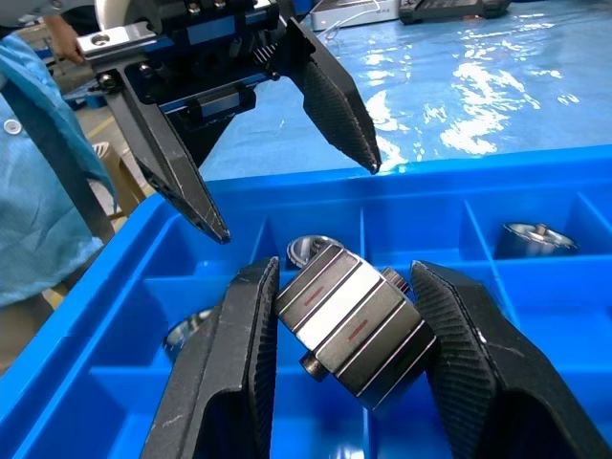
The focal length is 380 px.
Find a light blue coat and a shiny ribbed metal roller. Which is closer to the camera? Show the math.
Light blue coat: pixel (48, 241), depth ~ 65.9 cm
Shiny ribbed metal roller: pixel (364, 334), depth ~ 7.8 cm
Compare the depths: 7.8 < 65.9
Closer: shiny ribbed metal roller
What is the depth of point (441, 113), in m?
0.381
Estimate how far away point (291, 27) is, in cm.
15.3
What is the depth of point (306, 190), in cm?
19.4
